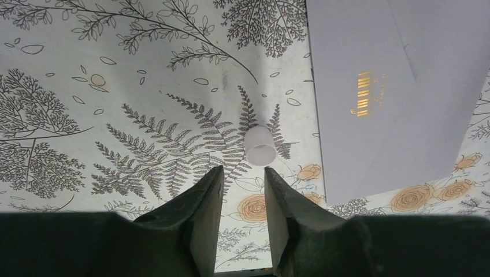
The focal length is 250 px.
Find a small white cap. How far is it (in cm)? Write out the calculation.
Position in the image: (260, 153)
Opposite edges: (245, 149), (274, 143)
Span in pixels = sqrt((274 - 245)^2 + (149 - 143)^2) = 30 px
Actual span ≈ 1.9 cm
Distance = focal length * actual span / span in pixels = 250 * 1.9 / 30 = 15.8 cm
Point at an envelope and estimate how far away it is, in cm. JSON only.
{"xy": [400, 50], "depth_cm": 14.5}
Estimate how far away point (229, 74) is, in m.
0.146
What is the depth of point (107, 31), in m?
0.126
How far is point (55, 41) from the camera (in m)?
0.127
